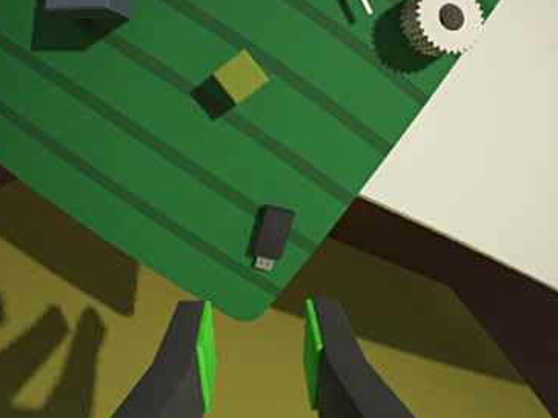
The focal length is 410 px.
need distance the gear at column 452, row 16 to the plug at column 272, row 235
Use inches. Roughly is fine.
5 inches
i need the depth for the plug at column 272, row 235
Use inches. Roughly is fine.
8 inches
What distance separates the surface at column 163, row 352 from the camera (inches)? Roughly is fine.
4 inches
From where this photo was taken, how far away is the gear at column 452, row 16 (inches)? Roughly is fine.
6 inches
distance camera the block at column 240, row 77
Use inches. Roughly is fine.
6 inches
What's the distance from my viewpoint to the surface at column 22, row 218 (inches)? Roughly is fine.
21 inches
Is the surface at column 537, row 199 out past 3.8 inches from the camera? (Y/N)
Y
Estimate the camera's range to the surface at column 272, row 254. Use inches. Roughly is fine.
8 inches
